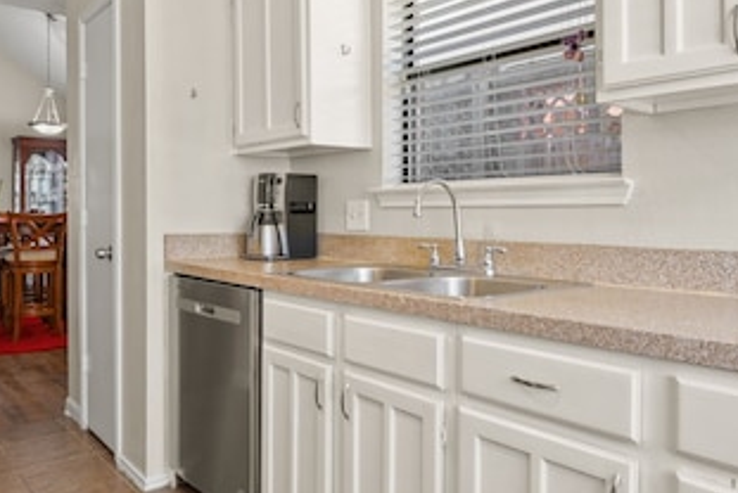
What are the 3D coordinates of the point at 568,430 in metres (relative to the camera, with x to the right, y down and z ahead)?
(0.36, 0.34, 1.27)

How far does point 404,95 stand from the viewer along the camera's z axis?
8.41 feet

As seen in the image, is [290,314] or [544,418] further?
[290,314]

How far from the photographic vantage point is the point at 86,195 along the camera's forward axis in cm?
309

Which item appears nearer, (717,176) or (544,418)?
(544,418)

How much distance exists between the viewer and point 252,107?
2610mm

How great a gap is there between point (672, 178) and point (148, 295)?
1.86 m

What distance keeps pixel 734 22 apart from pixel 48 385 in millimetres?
3994

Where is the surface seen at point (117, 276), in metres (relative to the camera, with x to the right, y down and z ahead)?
(-1.12, 0.13, 2.73)

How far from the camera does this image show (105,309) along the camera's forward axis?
290 centimetres

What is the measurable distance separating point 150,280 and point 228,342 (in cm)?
55

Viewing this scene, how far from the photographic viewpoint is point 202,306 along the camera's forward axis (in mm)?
2294

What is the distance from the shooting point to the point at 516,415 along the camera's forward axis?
1.36 meters

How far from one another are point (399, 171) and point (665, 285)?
43.9 inches

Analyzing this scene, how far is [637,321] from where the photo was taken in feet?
4.11

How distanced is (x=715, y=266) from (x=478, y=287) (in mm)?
633

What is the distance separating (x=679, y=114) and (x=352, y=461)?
1.24m

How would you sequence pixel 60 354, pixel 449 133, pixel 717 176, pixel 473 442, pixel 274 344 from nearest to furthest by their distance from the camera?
pixel 473 442 → pixel 717 176 → pixel 274 344 → pixel 449 133 → pixel 60 354

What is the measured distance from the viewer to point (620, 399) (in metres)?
1.19

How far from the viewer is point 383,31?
2.55 metres

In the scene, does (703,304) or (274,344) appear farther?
(274,344)

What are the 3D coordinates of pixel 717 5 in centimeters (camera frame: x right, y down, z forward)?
(70, -50, 140)

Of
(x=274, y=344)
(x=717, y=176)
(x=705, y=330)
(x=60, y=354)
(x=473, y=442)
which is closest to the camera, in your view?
(x=705, y=330)
